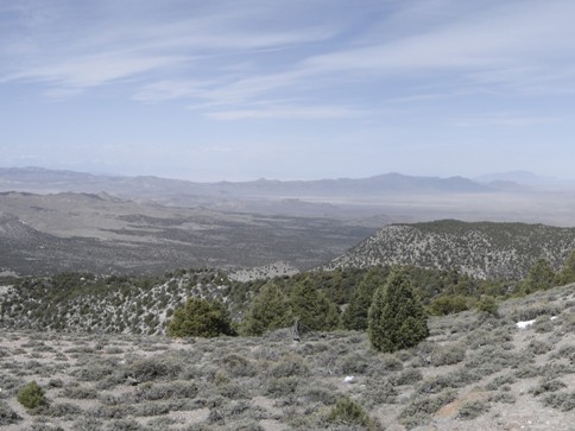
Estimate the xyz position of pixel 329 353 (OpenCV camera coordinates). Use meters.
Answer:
(1.25, 4.43, 23.26)

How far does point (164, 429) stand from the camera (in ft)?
49.2

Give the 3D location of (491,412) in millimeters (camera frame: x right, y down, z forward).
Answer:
(3760, 3748, 14304)

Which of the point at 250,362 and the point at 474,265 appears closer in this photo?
the point at 250,362

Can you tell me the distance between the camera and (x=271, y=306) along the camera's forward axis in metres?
36.8

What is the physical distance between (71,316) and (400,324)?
36.5m

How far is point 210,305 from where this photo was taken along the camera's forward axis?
3577 centimetres

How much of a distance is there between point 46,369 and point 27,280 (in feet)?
142

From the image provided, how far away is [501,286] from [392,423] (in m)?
39.6

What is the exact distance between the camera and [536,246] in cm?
7581

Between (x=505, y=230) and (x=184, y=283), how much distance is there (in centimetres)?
4073

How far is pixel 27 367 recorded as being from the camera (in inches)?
864

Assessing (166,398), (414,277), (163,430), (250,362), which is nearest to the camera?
(163,430)

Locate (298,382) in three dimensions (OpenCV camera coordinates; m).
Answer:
(0.23, 4.50, 19.29)

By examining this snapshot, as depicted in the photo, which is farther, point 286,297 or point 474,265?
point 474,265

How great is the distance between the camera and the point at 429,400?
51.6ft

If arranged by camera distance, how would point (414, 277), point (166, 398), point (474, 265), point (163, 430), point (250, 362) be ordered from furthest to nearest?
point (474, 265) → point (414, 277) → point (250, 362) → point (166, 398) → point (163, 430)

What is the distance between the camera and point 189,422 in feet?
52.4

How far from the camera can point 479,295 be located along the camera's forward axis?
49803mm

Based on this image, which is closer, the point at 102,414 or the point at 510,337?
the point at 102,414

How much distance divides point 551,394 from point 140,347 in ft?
55.4

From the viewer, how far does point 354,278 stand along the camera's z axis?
5590 centimetres

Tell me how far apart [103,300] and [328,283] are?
57.8 ft
